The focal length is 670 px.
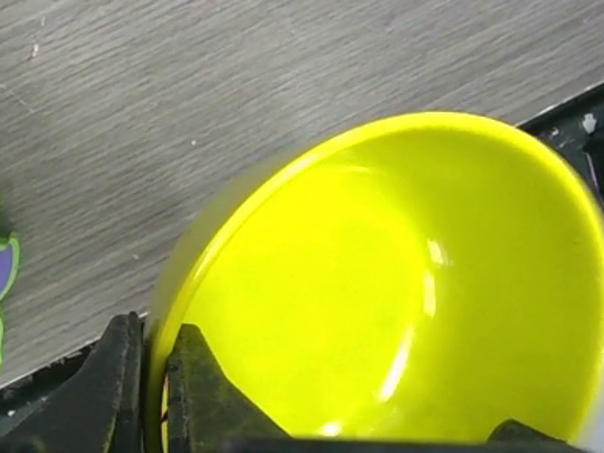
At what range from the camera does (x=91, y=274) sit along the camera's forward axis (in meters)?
0.27

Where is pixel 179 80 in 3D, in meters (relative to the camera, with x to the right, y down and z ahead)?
(-0.050, -0.059, 0.270)

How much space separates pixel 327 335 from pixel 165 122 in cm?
12.7

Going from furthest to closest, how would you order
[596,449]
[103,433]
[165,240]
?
[596,449]
[165,240]
[103,433]

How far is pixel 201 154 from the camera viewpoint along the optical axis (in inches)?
10.97

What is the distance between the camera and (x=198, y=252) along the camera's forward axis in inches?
4.79

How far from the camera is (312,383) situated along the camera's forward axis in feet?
0.61

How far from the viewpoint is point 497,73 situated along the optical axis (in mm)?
332

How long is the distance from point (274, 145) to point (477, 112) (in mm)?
99

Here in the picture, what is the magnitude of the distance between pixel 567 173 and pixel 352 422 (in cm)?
8.5

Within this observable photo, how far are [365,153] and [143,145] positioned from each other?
13.2cm

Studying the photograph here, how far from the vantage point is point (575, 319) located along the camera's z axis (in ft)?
0.57

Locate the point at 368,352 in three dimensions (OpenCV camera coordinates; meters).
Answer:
(0.017, 0.035, 0.191)

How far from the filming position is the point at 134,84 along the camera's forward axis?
263 millimetres

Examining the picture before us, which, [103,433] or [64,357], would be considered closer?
[103,433]

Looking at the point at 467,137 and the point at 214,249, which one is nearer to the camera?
the point at 214,249

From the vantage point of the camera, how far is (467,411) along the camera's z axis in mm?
187

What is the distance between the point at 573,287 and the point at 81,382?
120 mm

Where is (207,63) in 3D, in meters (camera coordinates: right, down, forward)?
(-0.039, -0.066, 0.274)

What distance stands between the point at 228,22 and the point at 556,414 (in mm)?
186

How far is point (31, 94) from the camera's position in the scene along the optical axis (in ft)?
0.81

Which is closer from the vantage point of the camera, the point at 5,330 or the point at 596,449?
the point at 5,330

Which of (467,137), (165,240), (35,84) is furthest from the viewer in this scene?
(165,240)
